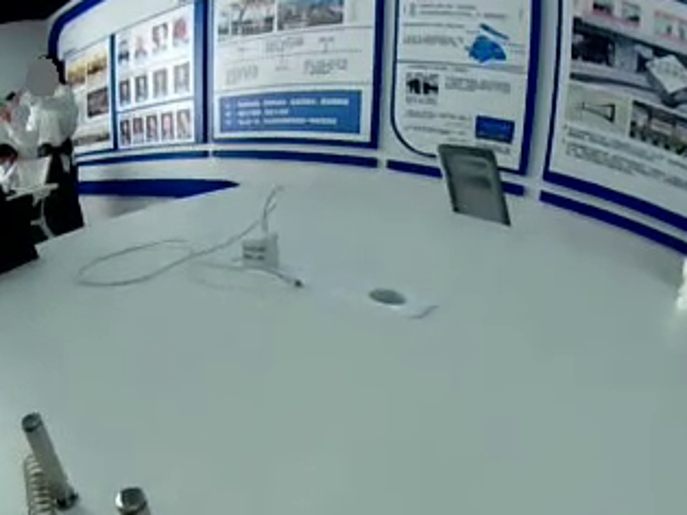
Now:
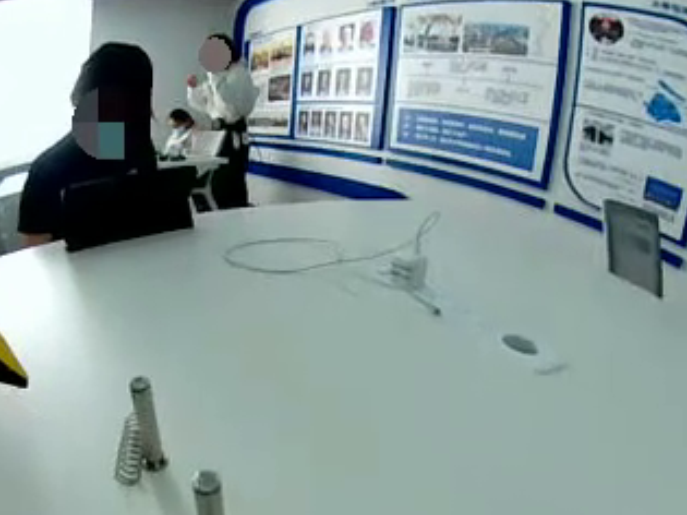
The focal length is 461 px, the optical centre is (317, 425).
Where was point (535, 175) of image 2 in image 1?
[363, 137]
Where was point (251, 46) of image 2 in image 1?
[66, 65]
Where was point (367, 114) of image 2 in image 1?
[188, 110]
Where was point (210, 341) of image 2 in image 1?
[84, 364]
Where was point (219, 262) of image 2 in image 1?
[74, 286]
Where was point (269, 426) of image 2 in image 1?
[168, 432]
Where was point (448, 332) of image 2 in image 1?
[318, 303]
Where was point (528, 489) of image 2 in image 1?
[438, 428]
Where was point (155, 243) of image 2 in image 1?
[6, 282]
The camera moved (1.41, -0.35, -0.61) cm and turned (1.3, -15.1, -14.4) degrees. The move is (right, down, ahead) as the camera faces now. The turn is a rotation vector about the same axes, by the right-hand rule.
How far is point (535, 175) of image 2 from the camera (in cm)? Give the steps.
In image 1: (363, 137)
Lens distortion: too large to triangulate
Estimated depth ≈ 183.8 cm
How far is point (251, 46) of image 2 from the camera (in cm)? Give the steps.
In image 1: (66, 65)
Lens distortion: too large to triangulate
Estimated depth ≈ 327.0 cm
